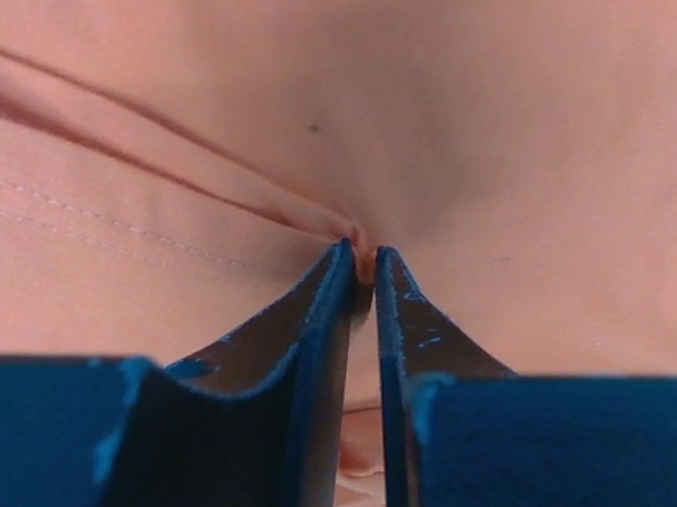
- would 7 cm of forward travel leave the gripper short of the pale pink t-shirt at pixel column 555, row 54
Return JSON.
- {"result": false}
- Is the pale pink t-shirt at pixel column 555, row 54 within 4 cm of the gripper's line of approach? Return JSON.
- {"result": false}
